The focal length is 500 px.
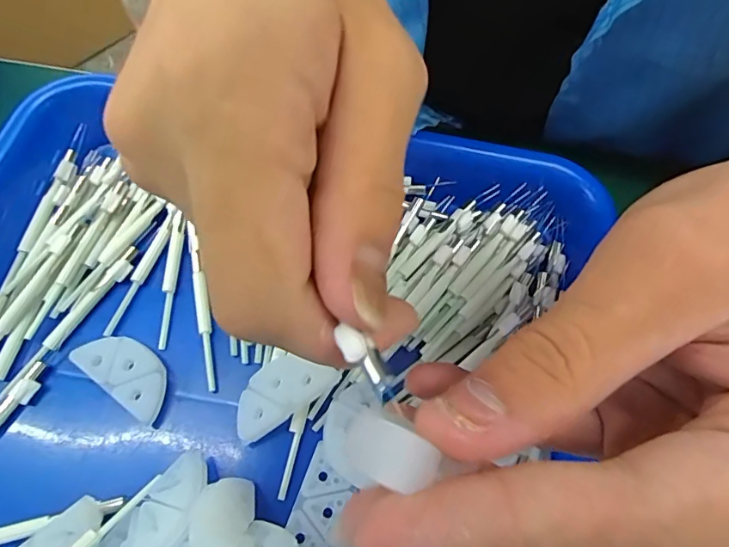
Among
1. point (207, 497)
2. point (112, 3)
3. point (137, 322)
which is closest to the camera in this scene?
point (207, 497)

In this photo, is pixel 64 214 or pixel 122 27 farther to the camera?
pixel 122 27

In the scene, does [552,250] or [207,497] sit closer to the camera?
[207,497]

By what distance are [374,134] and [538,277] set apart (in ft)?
0.381

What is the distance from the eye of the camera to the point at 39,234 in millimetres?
205

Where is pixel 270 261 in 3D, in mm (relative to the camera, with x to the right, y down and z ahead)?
(-18, -2, 97)

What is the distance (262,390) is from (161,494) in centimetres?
4.4

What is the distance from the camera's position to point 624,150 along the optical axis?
0.233 m

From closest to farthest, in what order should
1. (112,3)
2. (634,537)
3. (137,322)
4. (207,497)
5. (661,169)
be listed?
(634,537) < (207,497) < (137,322) < (661,169) < (112,3)

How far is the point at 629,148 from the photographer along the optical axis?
0.231m

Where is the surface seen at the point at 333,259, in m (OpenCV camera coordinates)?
(-0.006, -0.003, 0.102)

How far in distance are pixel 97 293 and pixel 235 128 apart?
0.450ft

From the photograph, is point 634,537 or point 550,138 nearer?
point 634,537

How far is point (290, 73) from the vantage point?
0.098m

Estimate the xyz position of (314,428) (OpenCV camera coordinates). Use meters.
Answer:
(-0.018, 0.057, 0.183)

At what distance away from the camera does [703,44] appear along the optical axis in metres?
0.169

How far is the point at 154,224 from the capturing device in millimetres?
212

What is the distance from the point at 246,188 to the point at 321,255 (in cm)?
2.0

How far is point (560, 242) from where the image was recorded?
20.6 cm

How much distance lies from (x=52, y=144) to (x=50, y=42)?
97.3 cm

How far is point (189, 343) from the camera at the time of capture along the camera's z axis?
195 mm

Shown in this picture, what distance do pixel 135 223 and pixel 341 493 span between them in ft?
0.443

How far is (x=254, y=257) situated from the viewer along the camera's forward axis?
9.7 cm
